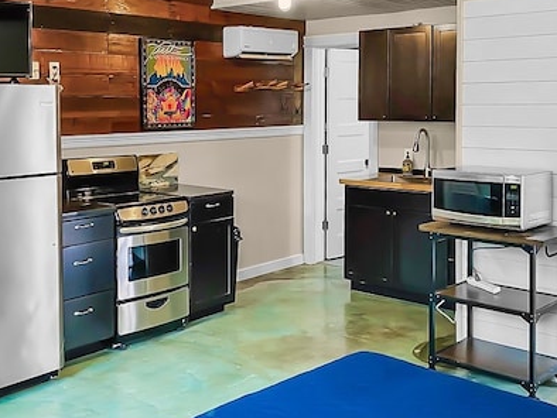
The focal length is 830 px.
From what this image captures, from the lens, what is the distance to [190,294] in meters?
5.92

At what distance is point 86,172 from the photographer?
19.0 feet

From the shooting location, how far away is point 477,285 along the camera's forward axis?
190 inches

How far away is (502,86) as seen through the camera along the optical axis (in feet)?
15.6

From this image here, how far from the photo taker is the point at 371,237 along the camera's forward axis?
6.82 metres

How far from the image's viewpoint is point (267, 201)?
7.62 metres

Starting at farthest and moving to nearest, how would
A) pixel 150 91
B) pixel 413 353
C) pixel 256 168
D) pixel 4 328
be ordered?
pixel 256 168 → pixel 150 91 → pixel 413 353 → pixel 4 328

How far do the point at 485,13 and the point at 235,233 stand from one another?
2553 mm

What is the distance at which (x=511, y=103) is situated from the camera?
4.73 m

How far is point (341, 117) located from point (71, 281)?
3977 millimetres

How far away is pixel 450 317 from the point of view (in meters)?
6.13

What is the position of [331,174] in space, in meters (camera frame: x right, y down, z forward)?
(0.52, -0.34, 8.20)

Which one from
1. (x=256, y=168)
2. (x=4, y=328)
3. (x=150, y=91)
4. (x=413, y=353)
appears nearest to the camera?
(x=4, y=328)

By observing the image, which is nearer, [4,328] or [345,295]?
[4,328]

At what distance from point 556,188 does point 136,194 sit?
2.95 m

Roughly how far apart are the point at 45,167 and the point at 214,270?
1.93 meters

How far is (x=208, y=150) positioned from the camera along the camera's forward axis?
22.8 ft

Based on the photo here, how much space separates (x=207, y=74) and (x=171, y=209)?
1.61m

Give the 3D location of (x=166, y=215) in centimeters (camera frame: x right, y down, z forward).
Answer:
(-77, 4, 565)

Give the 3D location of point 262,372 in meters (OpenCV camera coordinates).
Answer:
(-0.10, 0.98, 4.93)

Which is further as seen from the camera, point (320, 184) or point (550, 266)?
point (320, 184)

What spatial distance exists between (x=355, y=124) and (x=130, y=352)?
399cm

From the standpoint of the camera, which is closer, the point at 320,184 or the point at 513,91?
the point at 513,91
